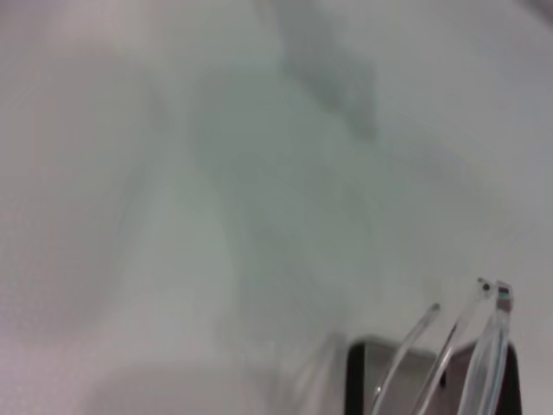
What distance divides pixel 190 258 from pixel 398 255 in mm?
158

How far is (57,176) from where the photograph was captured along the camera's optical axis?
0.817 feet

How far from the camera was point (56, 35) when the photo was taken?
273 mm

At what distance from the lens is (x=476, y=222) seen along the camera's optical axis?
1.399 ft

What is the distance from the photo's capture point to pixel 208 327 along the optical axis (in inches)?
10.51

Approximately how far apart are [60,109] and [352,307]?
0.200 m

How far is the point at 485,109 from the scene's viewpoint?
1.636ft

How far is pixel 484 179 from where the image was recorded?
455 mm

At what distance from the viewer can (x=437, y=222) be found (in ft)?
1.315

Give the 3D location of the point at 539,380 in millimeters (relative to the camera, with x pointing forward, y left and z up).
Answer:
(408, -199, -133)

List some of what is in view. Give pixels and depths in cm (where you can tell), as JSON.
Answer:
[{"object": "case", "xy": [360, 380], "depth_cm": 29.5}, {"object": "clear glasses", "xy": [489, 367]}]

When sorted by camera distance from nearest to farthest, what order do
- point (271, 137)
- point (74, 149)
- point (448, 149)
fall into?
point (74, 149) → point (271, 137) → point (448, 149)

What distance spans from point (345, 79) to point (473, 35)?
0.217 metres

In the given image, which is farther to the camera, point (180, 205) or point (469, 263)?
point (469, 263)

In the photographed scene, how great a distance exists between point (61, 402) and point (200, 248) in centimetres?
9.7

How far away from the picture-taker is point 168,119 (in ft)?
0.972

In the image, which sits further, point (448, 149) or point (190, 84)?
point (448, 149)

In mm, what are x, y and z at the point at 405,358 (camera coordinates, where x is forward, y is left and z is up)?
(328, -77, -93)
